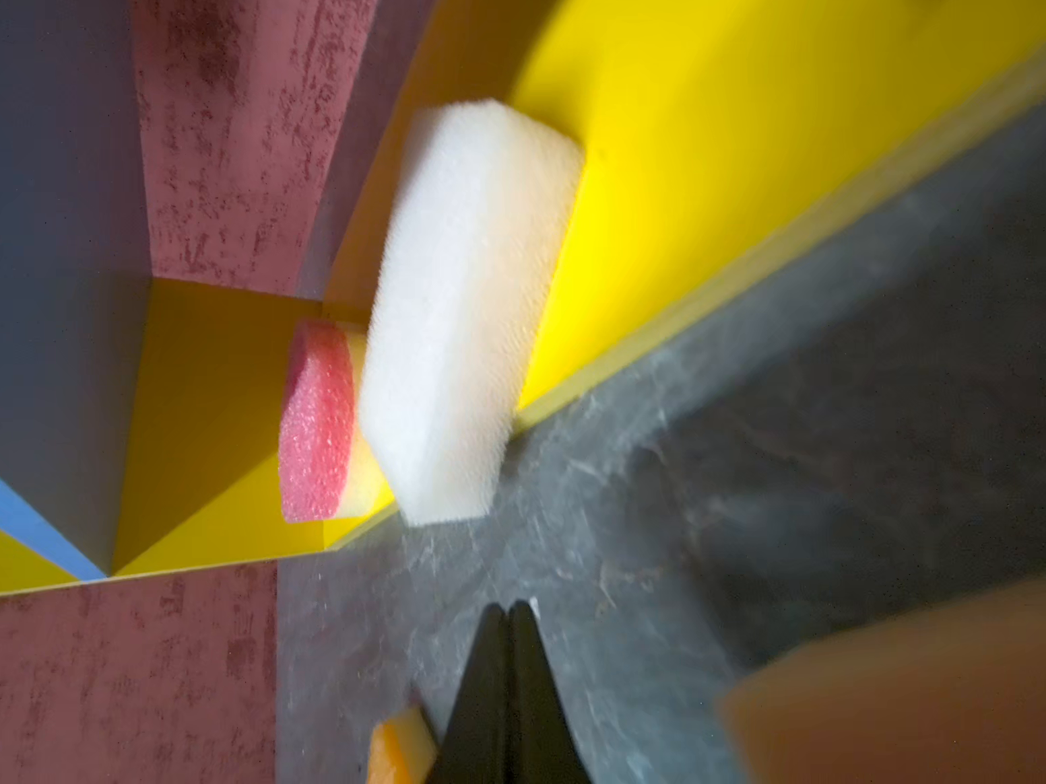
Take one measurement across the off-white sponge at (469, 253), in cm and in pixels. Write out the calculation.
Real span ≈ 11.0 cm
Edge pixels: (405, 517), (506, 106)
Apparent span = sqrt((506 - 405)^2 + (517 - 106)^2) = 423 px
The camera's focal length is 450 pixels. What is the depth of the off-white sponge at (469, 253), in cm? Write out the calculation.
Distance from the camera = focal length * real span / apparent span = 450 * 11.0 / 423 = 11.7 cm
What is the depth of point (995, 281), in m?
0.064
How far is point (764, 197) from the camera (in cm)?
8.0
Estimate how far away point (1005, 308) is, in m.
0.063
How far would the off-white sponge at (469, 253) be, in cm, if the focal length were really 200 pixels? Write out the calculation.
Distance from the camera = focal length * real span / apparent span = 200 * 11.0 / 423 = 5.2 cm
